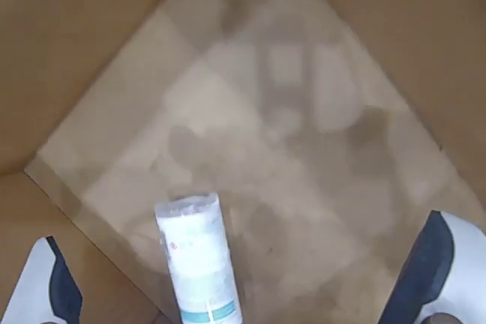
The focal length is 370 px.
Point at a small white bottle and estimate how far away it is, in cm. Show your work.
Location: (197, 270)
Edge pixels: (176, 302), (236, 288)
Size in the image = sqrt((236 - 176)**2 + (302 - 288)**2) = 62 px
Actual size ~ 3.7 cm
Distance = focal length * actual size / size in the image = 370 * 3.7 / 62 = 22.1 cm
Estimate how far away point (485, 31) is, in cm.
9.8
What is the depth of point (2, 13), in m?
0.129
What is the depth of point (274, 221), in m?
0.245
